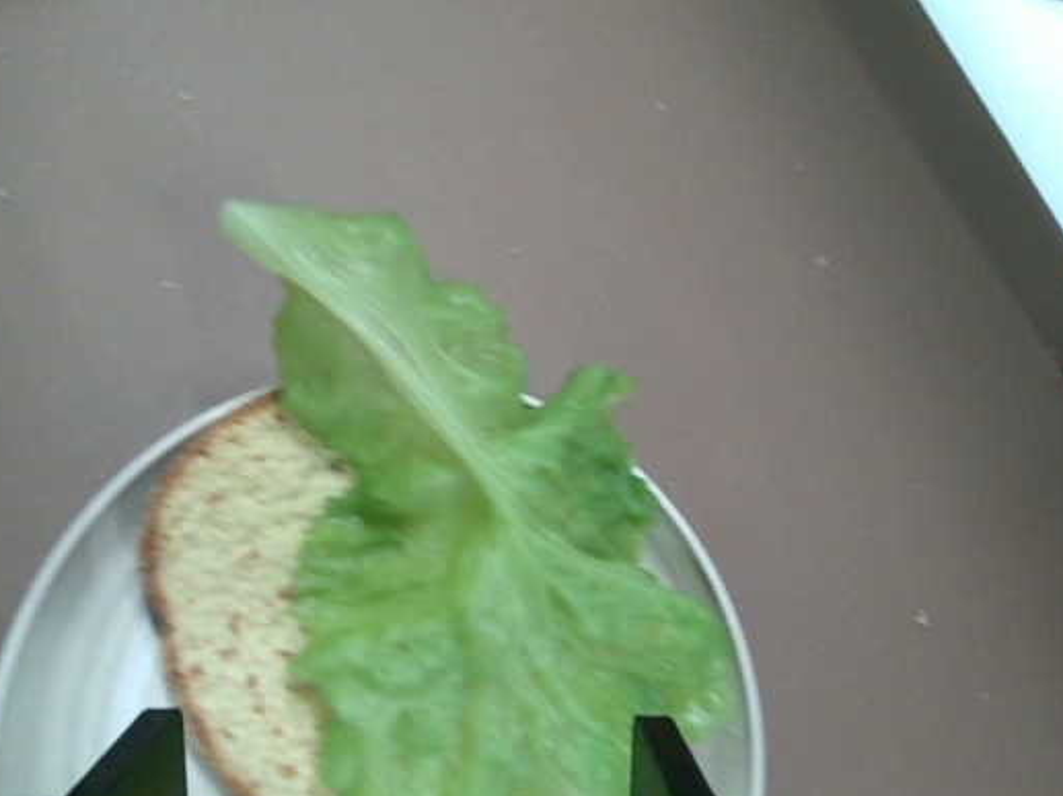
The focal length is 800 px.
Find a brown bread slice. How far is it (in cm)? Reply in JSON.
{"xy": [241, 494], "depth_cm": 20.2}
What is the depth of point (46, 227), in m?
0.249
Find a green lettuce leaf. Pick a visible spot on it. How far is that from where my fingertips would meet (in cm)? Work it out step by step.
Where the fingertips would meet: at (414, 735), depth ≈ 16.4 cm
Green lettuce leaf: at (492, 628), depth ≈ 19.2 cm
Ahead = object depth − fingertip depth = 19.2 − 16.4 = 2.8 cm
Right of the fingertips ≈ 1.7 cm
Down from the fingertips ≈ -1.6 cm
Straight-line distance = √(ahead² + right² + down²) = √(2.8² + 1.7² + (-1.6)²) = 3.6 cm
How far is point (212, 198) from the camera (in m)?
0.264
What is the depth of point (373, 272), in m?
0.183
